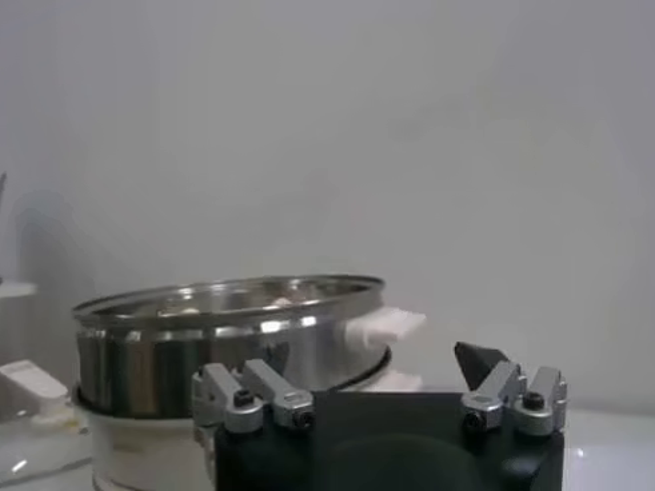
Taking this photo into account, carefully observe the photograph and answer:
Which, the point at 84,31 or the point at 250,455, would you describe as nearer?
the point at 250,455

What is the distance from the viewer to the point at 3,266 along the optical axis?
0.952 metres

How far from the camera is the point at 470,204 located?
63.3 centimetres

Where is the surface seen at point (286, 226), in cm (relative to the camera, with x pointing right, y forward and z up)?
(-6.7, 74.0, 3.2)

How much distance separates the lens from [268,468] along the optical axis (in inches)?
5.12

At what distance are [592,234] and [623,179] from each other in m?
0.079

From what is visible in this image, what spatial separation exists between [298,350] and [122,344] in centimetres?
14.3

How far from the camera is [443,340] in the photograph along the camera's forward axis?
2.176 feet

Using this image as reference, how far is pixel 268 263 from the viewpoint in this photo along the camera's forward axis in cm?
75.2

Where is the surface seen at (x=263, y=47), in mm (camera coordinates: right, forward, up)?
(-102, 724, 320)

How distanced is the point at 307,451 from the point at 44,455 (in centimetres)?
59.0

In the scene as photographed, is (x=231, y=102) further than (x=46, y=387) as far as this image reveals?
Yes

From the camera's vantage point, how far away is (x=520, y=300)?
0.617 metres

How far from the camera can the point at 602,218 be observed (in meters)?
0.566

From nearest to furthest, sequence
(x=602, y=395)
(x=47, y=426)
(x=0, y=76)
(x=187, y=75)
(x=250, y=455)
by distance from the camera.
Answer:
(x=250, y=455)
(x=602, y=395)
(x=47, y=426)
(x=187, y=75)
(x=0, y=76)

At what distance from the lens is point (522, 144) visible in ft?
1.961

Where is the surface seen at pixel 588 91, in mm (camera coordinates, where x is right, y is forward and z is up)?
(345, 563, 203)

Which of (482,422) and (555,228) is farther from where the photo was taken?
(555,228)

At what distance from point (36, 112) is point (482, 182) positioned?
2.786 feet

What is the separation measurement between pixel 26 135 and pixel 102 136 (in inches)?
7.43

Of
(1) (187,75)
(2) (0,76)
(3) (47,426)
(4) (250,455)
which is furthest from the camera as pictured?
(2) (0,76)

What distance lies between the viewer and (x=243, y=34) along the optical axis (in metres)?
0.733

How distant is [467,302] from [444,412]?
522 mm
